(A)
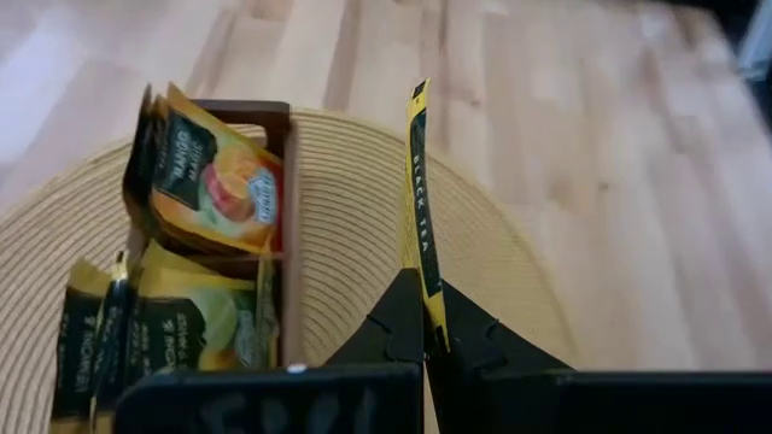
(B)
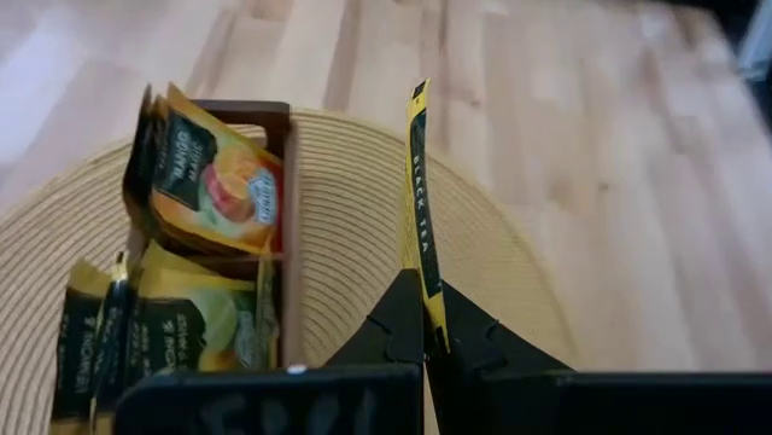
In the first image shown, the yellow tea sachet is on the left.
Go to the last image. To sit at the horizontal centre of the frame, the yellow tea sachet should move right.
